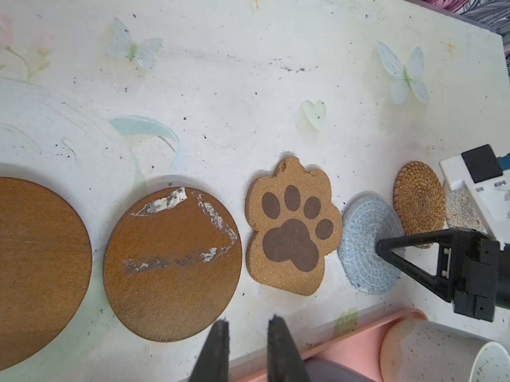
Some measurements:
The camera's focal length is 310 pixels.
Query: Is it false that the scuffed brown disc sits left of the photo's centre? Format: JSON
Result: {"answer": "no"}
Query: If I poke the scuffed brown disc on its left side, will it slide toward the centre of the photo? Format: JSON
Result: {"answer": "yes"}
